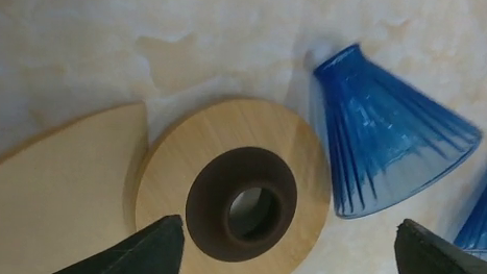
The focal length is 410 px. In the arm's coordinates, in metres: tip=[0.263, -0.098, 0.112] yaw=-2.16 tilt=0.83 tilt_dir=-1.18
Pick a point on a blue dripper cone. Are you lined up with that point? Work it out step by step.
Blue dripper cone: pixel (395, 142)
Spot straight below the gripper: (210, 187)
Offset right in the image ≈ 0.092 m
Offset up in the image ≈ 0.022 m
Image right, in the arm's axes = (cos(yaw), sin(yaw)) = (cos(-2.16), sin(-2.16)) = (-0.556, -0.831)
Image up, in the arm's axes = (-sin(yaw), cos(yaw)) = (0.831, -0.556)
Move = offset right · image right + offset up · image up = 0.092 · (-0.556, -0.831) + 0.022 · (0.831, -0.556) = (-0.033, -0.089) m
Goal = tip + move = (0.263, -0.098) + (-0.033, -0.089) = (0.230, -0.187) m
Length of the move = √((-0.033)² + (-0.089)²) = 0.095 m
Lined up (within 0.02 m)? 0.095 ≥ 0.02, so no
